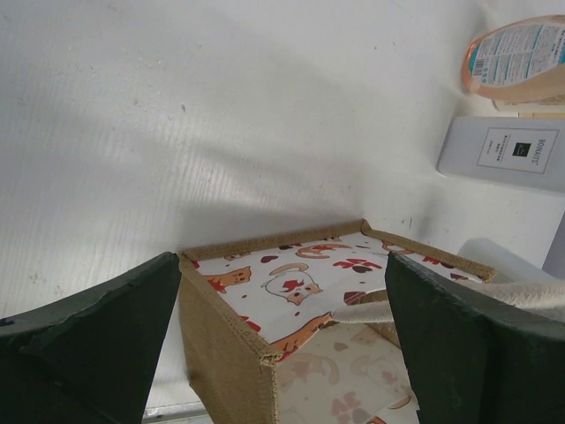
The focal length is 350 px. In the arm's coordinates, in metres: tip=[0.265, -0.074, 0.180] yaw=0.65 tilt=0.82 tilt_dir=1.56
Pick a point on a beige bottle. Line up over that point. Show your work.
Beige bottle: pixel (515, 65)
Going straight down, the gripper lands at: (175, 194)
Gap right in the picture ≈ 0.359 m
Gap up in the picture ≈ 0.118 m
Picture right, in the arm's axes = (cos(yaw), sin(yaw)) = (cos(0.65), sin(0.65)) = (0.796, 0.605)
Picture up, in the arm's axes = (-sin(yaw), cos(yaw)) = (-0.605, 0.796)
Move = gap right × picture right + gap up × picture up = 0.359 × (0.796, 0.605) + 0.118 × (-0.605, 0.796) = (0.214, 0.311) m
Goal = tip + move = (0.265, -0.074) + (0.214, 0.311) = (0.479, 0.237) m
Length of the move = √(0.214² + 0.311²) = 0.378 m
Lined up before moving (within 0.02 m)? 0.378 ≥ 0.02, so no
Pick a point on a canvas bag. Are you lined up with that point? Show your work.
Canvas bag: pixel (234, 353)
Going straight down, the gripper lands at: (175, 194)
Gap right in the picture ≈ 0.002 m
Gap up in the picture ≈ -0.088 m
Picture right, in the arm's axes = (cos(yaw), sin(yaw)) = (cos(0.65), sin(0.65)) = (0.796, 0.605)
Picture up, in the arm's axes = (-sin(yaw), cos(yaw)) = (-0.605, 0.796)
Move = gap right × picture right + gap up × picture up = 0.002 × (0.796, 0.605) + (-0.088) × (-0.605, 0.796) = (0.055, -0.069) m
Goal = tip + move = (0.265, -0.074) + (0.055, -0.069) = (0.320, -0.143) m
Length of the move = √(0.055² + (-0.069)²) = 0.088 m
Lined up (within 0.02 m)? 0.088 ≥ 0.02, so no
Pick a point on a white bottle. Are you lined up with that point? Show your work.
White bottle: pixel (505, 150)
Going straight down, the gripper lands at: (175, 194)
Gap right in the picture ≈ 0.342 m
Gap up in the picture ≈ 0.027 m
Picture right, in the arm's axes = (cos(yaw), sin(yaw)) = (cos(0.65), sin(0.65)) = (0.796, 0.605)
Picture up, in the arm's axes = (-sin(yaw), cos(yaw)) = (-0.605, 0.796)
Move = gap right × picture right + gap up × picture up = 0.342 × (0.796, 0.605) + 0.027 × (-0.605, 0.796) = (0.256, 0.228) m
Goal = tip + move = (0.265, -0.074) + (0.256, 0.228) = (0.521, 0.154) m
Length of the move = √(0.256² + 0.228²) = 0.343 m
Lined up (within 0.02 m)? 0.343 ≥ 0.02, so no
